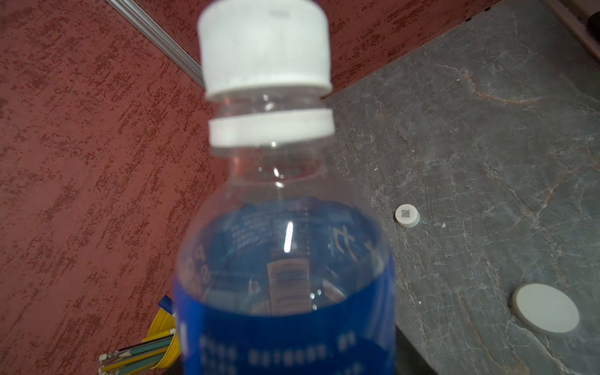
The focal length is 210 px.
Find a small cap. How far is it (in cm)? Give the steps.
Location: (407, 214)
Endpoints: (398, 222), (416, 209)
Apparent size = sqrt((416 - 398)^2 + (222 - 209)^2) = 22 px
Real size: about 3.1 cm
Distance from the camera = focal length * real size / apparent size = 210 * 3.1 / 22 = 29.6 cm
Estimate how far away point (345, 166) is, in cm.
43.2
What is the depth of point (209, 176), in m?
0.643
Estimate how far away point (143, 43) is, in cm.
57.1
